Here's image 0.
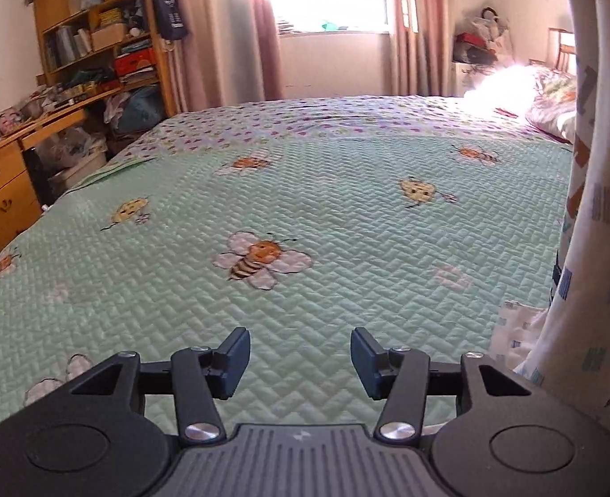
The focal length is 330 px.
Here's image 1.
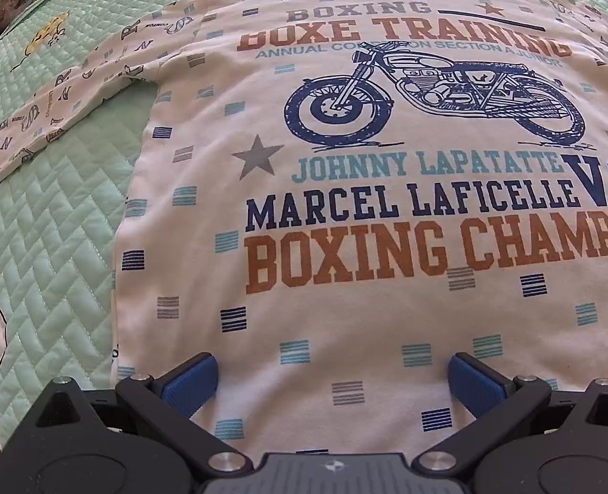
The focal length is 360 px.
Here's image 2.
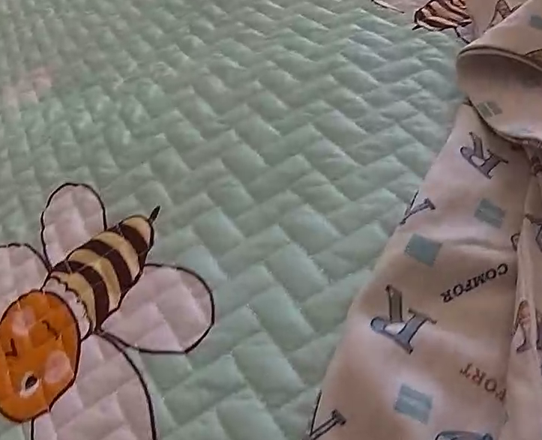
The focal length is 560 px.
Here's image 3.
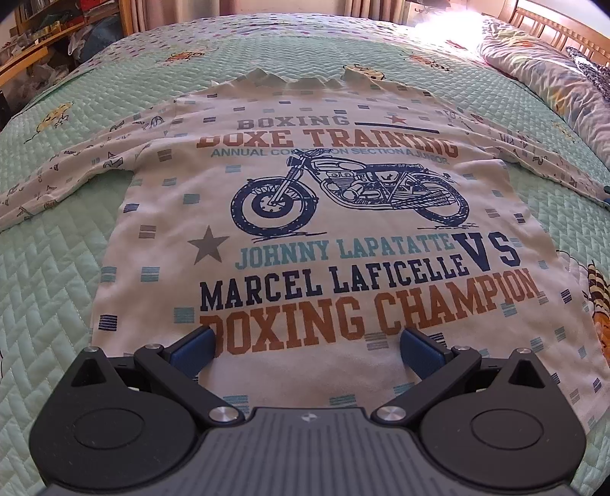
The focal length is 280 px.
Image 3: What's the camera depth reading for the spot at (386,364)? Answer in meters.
The depth is 0.136 m.

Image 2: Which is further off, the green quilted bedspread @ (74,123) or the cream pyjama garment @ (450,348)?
The green quilted bedspread is deeper.

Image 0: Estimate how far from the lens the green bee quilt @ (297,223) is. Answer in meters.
Roughly 0.526 m from the viewpoint.

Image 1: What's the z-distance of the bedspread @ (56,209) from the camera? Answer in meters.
0.195 m or so.

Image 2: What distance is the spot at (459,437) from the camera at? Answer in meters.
0.155 m from the camera.

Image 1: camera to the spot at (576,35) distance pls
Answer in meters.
The depth is 0.205 m.

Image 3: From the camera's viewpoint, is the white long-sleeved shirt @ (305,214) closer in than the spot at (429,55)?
yes

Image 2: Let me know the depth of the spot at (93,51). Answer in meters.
Its depth is about 0.419 m.

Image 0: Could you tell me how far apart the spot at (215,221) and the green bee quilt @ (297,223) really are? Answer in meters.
About 0.142 m.

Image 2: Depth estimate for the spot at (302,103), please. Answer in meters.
0.295 m from the camera.

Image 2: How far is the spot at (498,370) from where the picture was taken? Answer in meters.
Somewhere near 0.169 m.

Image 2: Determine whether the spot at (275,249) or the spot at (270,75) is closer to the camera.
The spot at (275,249) is the nearer one.

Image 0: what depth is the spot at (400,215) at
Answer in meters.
0.525 m or so.

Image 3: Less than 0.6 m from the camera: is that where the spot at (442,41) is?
no

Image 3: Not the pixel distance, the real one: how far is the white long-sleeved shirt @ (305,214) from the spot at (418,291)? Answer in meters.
Best guess: 0.087 m.

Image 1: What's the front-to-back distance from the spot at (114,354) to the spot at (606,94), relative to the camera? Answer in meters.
It's 0.031 m farther away.

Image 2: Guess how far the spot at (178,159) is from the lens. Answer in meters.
0.292 m or so.

